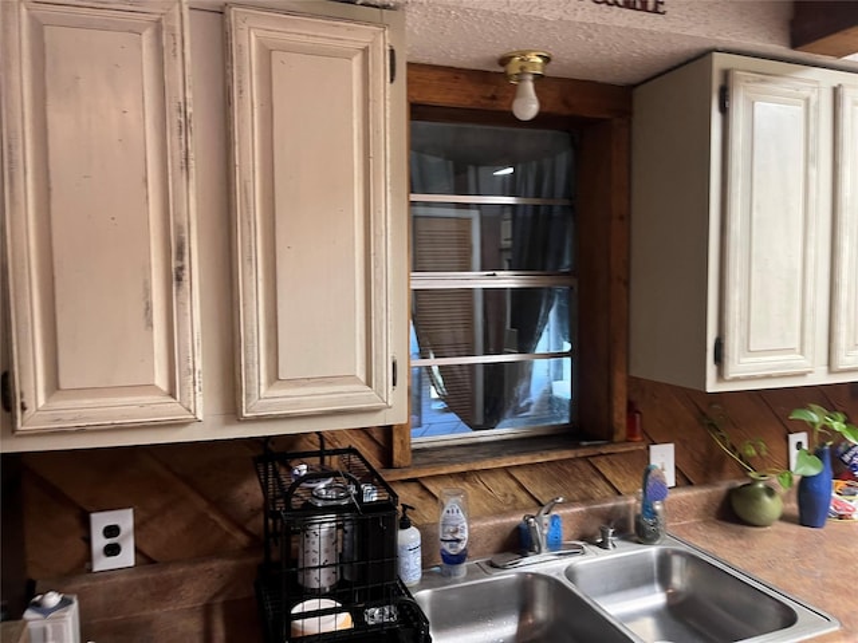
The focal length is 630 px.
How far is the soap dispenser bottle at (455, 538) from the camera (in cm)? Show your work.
Opposite edges: (454, 489), (454, 577)
Real size ~ 22.0 cm
Size in the image = 577 - 489 = 88 px
Distance = focal length * real size / size in the image = 630 * 22.0 / 88 = 157.5 cm
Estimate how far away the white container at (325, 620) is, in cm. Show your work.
Opposite edges: (290, 622), (350, 613)
Real size ~ 11.4 cm
Size in the image = sqrt((350 - 290)**2 + (622 - 613)**2) = 61 px
Distance = focal length * real size / size in the image = 630 * 11.4 / 61 = 117.7 cm
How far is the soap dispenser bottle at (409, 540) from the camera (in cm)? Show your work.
Opposite edges: (407, 504), (411, 587)
Real size ~ 19.6 cm
Size in the image = sqrt((411 - 407)**2 + (587 - 504)**2) = 83 px
Distance = focal length * real size / size in the image = 630 * 19.6 / 83 = 148.8 cm
